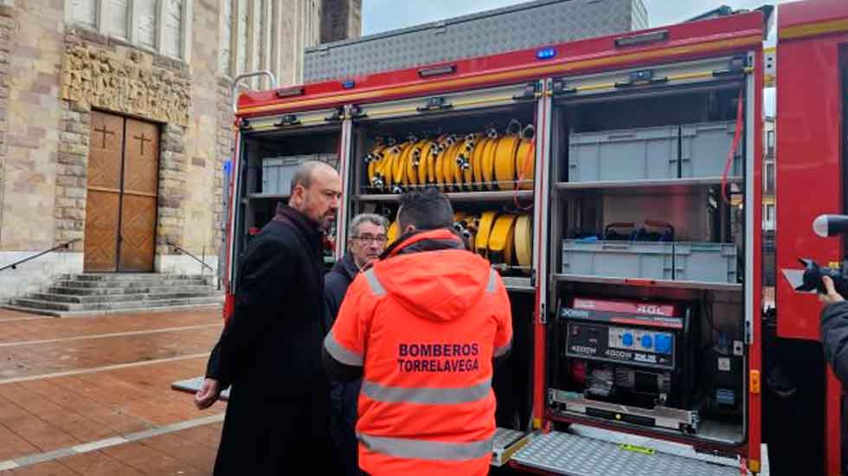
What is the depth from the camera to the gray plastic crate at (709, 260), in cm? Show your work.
Opposite edges: (674, 262), (737, 263)
Physical size across the view: about 36.2 cm
Apparent size = sqrt((737 - 674)^2 + (263 - 262)^2) = 63 px
Focal length: about 590 px
Distance = focal length * physical size / apparent size = 590 * 36.2 / 63 = 339.0 cm
